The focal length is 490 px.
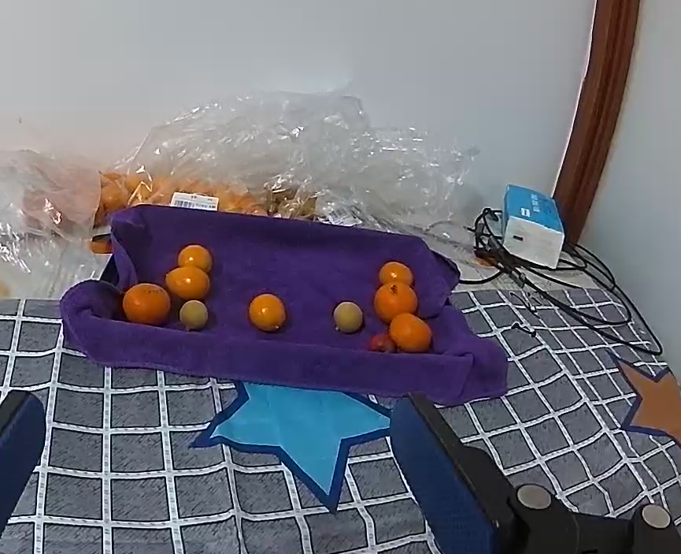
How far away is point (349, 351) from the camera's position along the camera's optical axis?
377 millimetres

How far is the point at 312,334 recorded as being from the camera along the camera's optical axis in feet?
1.43

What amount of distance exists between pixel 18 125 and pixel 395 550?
2.109 feet

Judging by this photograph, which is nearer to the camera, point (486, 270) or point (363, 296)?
point (363, 296)

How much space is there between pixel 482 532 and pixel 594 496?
353 mm

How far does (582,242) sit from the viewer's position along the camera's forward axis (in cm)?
80.3

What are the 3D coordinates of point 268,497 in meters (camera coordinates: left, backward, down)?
(0.041, -0.293, 0.145)

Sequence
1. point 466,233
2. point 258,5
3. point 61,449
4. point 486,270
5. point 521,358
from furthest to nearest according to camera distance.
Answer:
1. point 466,233
2. point 486,270
3. point 258,5
4. point 521,358
5. point 61,449

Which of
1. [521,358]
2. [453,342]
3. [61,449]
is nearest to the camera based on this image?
[61,449]

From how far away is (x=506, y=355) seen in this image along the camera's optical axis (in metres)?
0.47

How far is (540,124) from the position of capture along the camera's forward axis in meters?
0.74

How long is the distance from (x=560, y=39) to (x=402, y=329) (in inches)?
22.81

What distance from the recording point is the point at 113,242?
41.3cm

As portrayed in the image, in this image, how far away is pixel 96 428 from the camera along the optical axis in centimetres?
30.0

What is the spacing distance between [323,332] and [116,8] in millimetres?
456

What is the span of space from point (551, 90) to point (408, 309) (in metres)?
0.51

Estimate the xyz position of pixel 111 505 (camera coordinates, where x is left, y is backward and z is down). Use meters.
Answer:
(0.136, -0.255, 0.147)

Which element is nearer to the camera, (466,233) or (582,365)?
(582,365)

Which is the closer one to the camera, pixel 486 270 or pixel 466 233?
pixel 486 270

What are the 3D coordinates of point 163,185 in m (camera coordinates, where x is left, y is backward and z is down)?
(0.208, -0.541, -0.110)

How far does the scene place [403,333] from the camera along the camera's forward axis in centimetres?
42.6

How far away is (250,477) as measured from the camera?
304mm

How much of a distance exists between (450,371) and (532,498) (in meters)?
0.32
